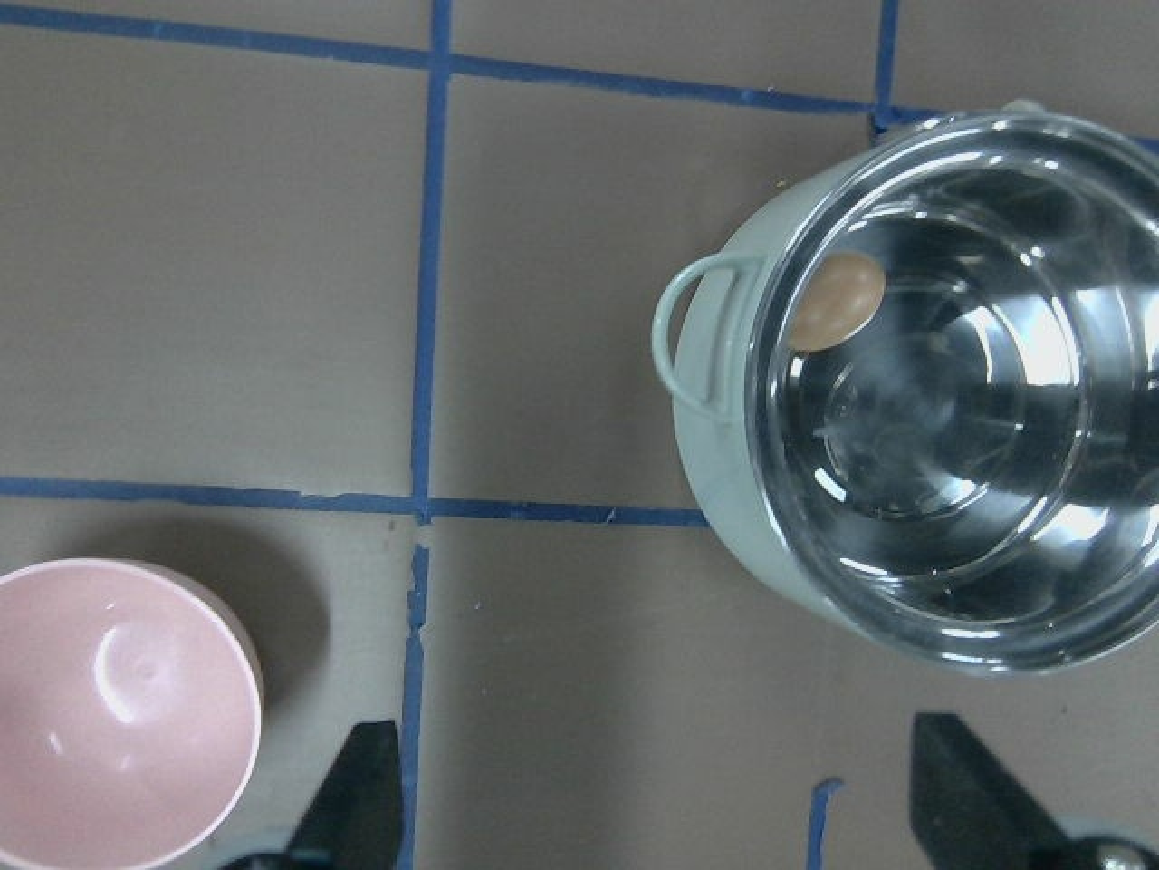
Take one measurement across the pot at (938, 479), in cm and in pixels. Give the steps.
Actual size ≈ 21.3 cm
Edge pixels: (905, 133), (905, 651)
Size in the image = 651 - 133 = 518 px
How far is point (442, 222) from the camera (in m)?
0.445
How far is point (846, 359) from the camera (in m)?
0.433
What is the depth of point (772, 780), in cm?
48.9
